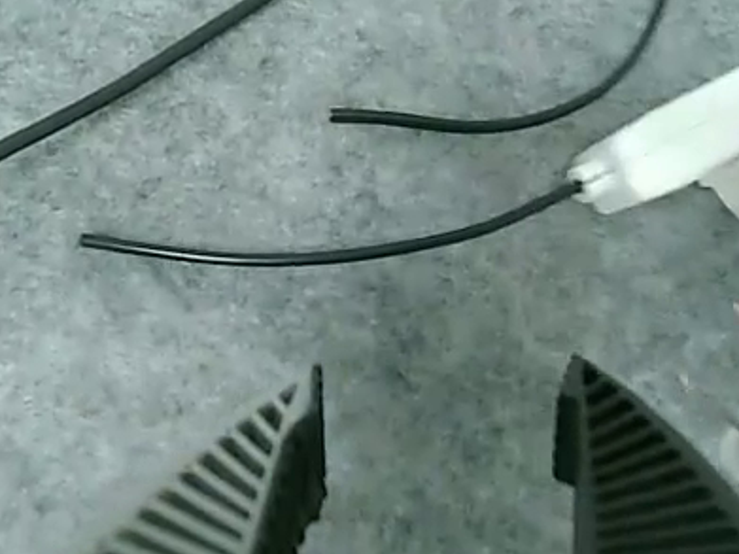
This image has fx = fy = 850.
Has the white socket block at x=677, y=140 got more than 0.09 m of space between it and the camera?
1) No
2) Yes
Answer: 2
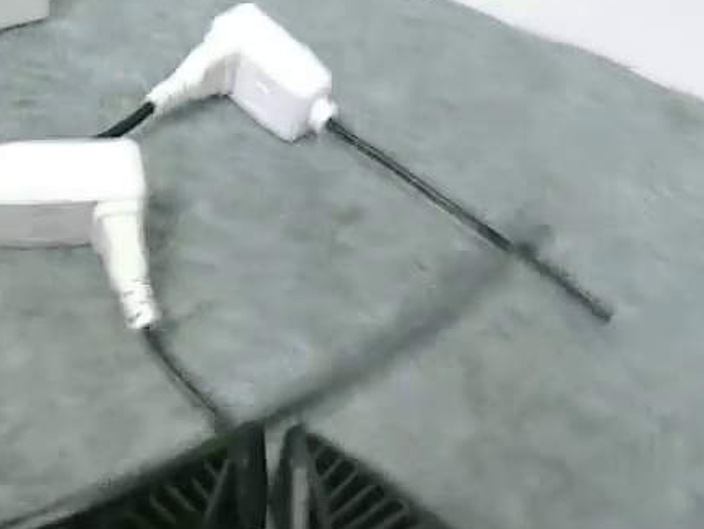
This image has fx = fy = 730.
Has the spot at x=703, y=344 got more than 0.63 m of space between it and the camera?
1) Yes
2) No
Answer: 2
